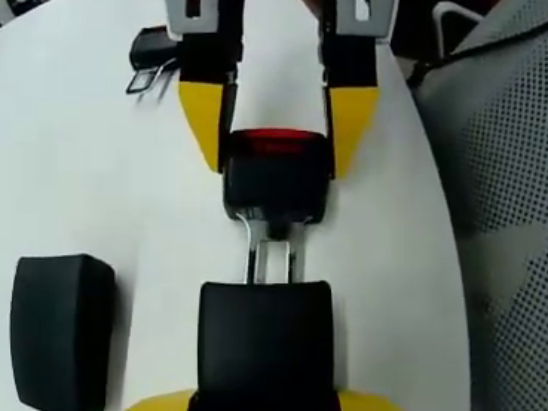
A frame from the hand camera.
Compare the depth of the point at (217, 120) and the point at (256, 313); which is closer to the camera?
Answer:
the point at (256, 313)
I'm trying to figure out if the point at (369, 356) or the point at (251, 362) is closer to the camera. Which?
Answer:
the point at (251, 362)
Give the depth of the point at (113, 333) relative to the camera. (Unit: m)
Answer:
0.127 metres
